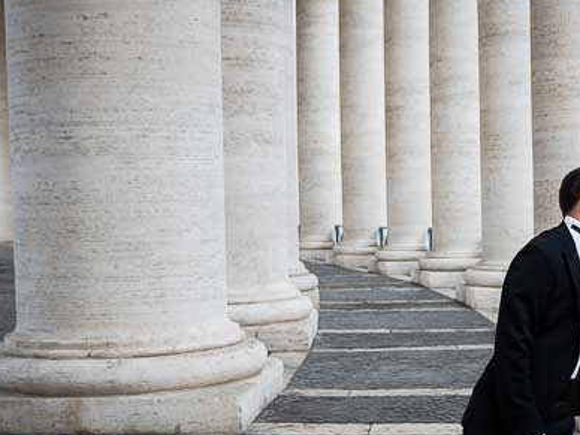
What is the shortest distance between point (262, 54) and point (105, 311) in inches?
342

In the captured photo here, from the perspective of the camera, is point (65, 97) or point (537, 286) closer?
point (537, 286)

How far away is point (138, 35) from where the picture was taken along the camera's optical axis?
52.1ft

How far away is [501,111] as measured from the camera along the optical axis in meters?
32.3

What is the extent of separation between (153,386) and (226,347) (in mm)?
1407

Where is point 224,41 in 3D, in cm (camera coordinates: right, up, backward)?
(-117, 326, -2320)

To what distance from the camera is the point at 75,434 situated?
51.9 feet

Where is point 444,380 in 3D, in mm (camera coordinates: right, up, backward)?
(2592, -2738, -20345)

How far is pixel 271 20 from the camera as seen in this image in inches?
929

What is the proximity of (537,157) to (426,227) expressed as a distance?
21.4m

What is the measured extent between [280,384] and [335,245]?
35677mm

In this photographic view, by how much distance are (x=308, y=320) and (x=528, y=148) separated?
418 inches

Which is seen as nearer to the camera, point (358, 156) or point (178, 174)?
point (178, 174)

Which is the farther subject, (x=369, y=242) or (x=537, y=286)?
(x=369, y=242)

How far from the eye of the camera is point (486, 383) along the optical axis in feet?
24.5

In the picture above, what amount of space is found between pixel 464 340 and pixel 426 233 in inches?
808

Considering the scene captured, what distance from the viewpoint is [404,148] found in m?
46.3

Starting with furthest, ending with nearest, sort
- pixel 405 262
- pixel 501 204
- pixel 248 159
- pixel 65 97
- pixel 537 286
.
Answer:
pixel 405 262 → pixel 501 204 → pixel 248 159 → pixel 65 97 → pixel 537 286

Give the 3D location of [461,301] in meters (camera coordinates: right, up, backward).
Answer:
(4.95, -2.42, -35.12)

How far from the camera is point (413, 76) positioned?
45.8m

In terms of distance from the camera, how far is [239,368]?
17.0m

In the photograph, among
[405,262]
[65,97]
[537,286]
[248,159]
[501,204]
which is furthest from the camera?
[405,262]

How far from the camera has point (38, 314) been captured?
16.3 m
